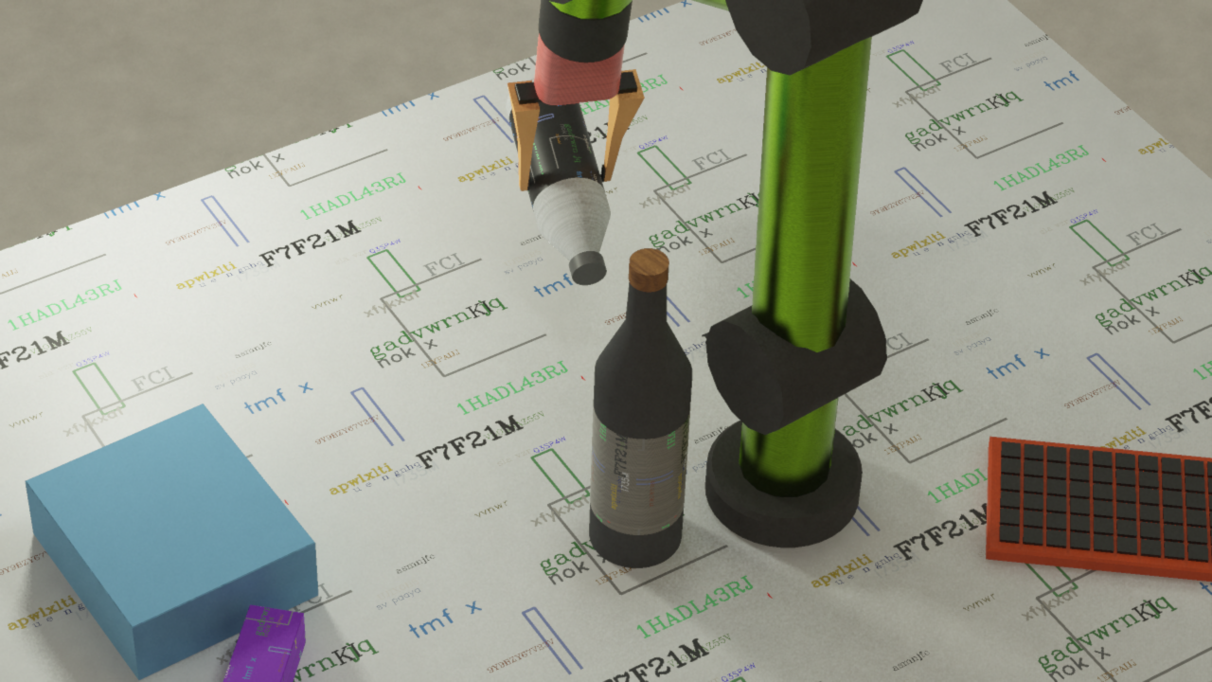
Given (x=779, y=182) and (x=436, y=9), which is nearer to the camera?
(x=779, y=182)

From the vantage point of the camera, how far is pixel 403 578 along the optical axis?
2.380m

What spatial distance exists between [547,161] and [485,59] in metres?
1.477

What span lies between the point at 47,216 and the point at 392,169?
3.666 feet

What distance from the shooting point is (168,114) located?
3.883 metres

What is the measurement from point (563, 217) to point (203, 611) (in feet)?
1.526

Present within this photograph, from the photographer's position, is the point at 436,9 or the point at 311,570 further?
the point at 436,9

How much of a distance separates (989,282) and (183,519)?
768 millimetres

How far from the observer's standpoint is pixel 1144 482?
8.054 ft

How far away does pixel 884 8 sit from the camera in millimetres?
2078

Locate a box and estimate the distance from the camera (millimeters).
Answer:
[171, 539], 2318 millimeters

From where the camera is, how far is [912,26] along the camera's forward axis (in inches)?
114.59

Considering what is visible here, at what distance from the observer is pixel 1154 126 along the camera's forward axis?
391.9 centimetres

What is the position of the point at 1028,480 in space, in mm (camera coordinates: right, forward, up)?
(349, 2453, -115)

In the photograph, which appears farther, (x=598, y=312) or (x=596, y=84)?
(x=598, y=312)

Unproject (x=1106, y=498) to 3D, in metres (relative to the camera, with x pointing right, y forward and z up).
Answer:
(0.411, 2.441, -0.129)

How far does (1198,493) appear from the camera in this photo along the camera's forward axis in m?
2.451

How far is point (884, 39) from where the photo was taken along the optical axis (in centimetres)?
289.4
